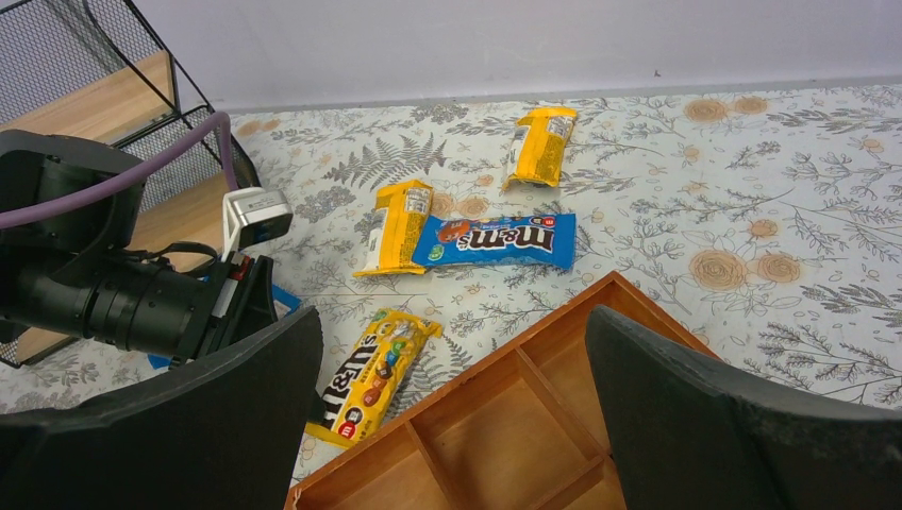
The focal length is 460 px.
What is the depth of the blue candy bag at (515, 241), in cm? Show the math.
Actual size ≈ 13.8 cm
Opposite edges: (419, 241), (574, 241)
Size in pixels = 574 - 419 = 155 px
Depth = focal length × actual size / size in pixels = 460 × 13.8 / 155 = 41.0 cm
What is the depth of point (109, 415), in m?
0.06
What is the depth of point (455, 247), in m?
0.40
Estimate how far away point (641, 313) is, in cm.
30.4
